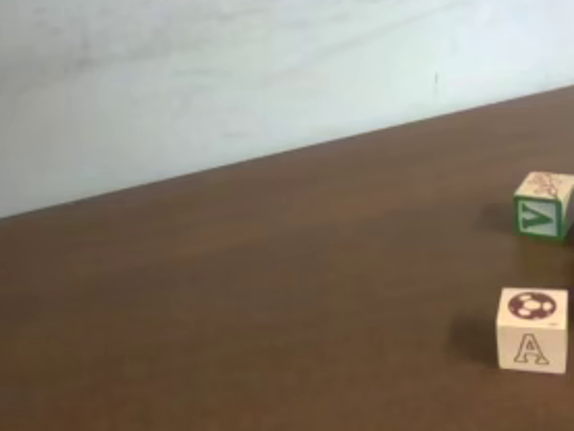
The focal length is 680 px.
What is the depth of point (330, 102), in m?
0.611
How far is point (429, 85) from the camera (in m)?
0.605
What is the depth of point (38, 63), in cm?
58.5
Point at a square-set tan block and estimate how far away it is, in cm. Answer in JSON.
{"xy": [533, 307], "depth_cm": 32.1}
